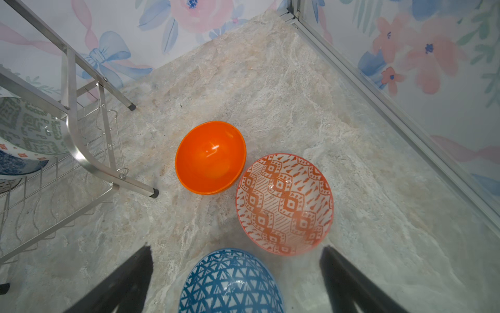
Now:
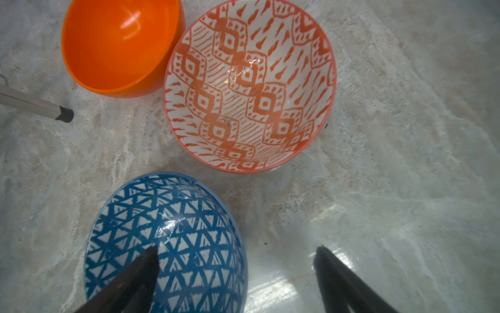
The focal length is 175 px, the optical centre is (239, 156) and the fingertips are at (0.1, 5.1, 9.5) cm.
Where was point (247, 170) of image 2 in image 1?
[285, 254]
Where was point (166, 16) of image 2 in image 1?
[235, 151]
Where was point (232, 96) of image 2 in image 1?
[269, 197]
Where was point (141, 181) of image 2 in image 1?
[219, 252]
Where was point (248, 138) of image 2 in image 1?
[280, 226]
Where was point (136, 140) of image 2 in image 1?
[201, 217]
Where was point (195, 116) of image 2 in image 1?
[248, 210]
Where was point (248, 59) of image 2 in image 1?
[281, 176]
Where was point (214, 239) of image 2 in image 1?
[256, 300]
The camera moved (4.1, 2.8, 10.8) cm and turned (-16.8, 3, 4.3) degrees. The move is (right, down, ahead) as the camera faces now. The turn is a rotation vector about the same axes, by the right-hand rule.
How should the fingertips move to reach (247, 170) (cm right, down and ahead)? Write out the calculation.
In image 1: (285, 254)
Lens distortion: small
With the camera's turn undone = (285, 254) rotated by (16.8, -3, -4.3) degrees = (276, 191)
Shift in x = 276 - 247 = 29 px
Pixels from centre = 276 - 239 = 37 px
Depth = (focal length × move right - pixels from centre × move ahead) / shift = (175 × 4.1 - 37 × 10.8) / 29 = (717.5 - 399.6) / 29 = 317.9 / 29 = 11.0 cm
Right of the camera = (x - centre x) × depth / focal length = (247 - 239) × 11.0 / 175 = 0.5 cm
Down from the camera = (y - centre y) × depth / focal length = (170 - 156) × 11.0 / 175 = 0.9 cm
Offset = (right, down, depth) - fingertips = (0.5, 0.9, 11.0) - (0.1, 5.1, 9.5) = (0.4, -4.2, 1.5) cm
Would closing now pinch that exact spot? no
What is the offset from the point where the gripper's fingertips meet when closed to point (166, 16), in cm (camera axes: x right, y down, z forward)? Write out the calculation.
In image 1: (235, 151)
Lens distortion: small, but non-square pixels can throw off triangulation
Depth ≈ 16.3 cm
Right of the camera ≈ -6.8 cm
Down from the camera ≈ -12.2 cm
Offset = (right, down, depth) - fingertips = (-6.8, -12.2, 16.3) - (0.1, 5.1, 9.5) = (-6.9, -17.3, 6.8) cm
Would closing now pinch that exact spot? no
